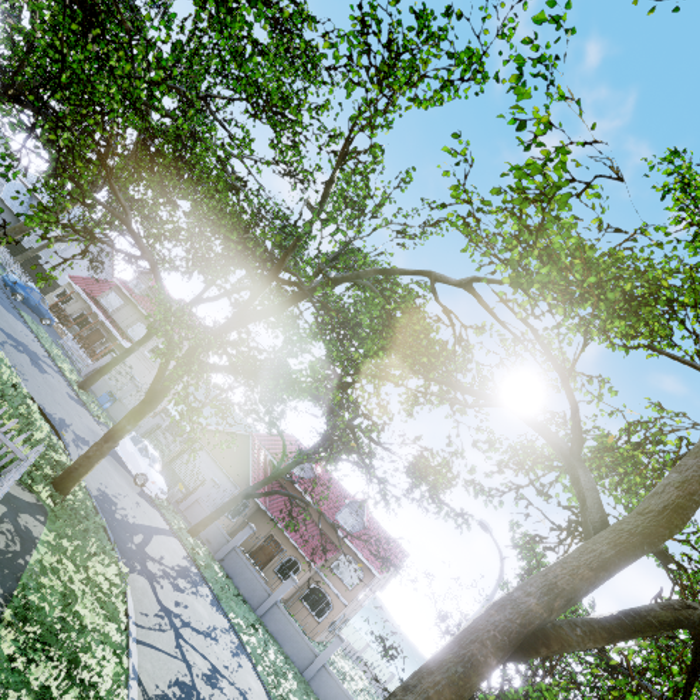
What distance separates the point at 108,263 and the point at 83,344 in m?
23.8

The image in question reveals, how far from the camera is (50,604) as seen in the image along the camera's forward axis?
7602 millimetres

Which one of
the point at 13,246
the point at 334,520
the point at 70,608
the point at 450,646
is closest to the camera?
the point at 450,646

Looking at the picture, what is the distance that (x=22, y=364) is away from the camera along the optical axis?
64.1 ft

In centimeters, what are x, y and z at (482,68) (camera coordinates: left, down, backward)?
(-238, -503, -866)

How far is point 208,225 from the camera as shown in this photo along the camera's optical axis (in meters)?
16.3

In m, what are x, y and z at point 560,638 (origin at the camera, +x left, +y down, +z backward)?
(-1.97, 2.71, -4.06)

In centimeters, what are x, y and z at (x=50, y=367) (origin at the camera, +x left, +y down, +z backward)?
(1622, 103, -2449)

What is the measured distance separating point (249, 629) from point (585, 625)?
1820cm

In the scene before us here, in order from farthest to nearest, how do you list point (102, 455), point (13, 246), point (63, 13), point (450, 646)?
point (13, 246)
point (102, 455)
point (63, 13)
point (450, 646)

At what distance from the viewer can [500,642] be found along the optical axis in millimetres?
3985

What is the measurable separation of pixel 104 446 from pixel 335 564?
2461 centimetres

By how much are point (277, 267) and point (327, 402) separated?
4175mm

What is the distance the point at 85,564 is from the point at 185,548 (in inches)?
412

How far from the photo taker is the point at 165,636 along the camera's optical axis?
432 inches

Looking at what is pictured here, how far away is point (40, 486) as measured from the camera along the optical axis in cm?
1105

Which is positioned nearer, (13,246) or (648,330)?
(648,330)

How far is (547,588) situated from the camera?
421 centimetres

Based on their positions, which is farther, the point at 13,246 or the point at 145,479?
the point at 13,246

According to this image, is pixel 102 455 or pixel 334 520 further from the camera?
pixel 334 520

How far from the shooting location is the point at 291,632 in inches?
842

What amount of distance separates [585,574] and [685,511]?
4.28 feet

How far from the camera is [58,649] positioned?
695cm
